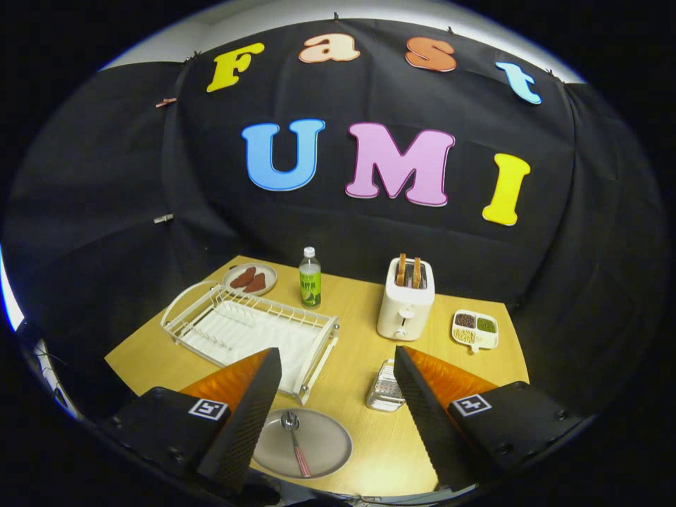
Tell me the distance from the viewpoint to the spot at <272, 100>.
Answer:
About 25.1 inches.
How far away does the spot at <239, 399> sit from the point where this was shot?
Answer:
About 3.0 inches.
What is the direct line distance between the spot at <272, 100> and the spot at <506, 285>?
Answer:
About 49.0 inches.
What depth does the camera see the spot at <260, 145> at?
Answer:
About 28.9 inches.
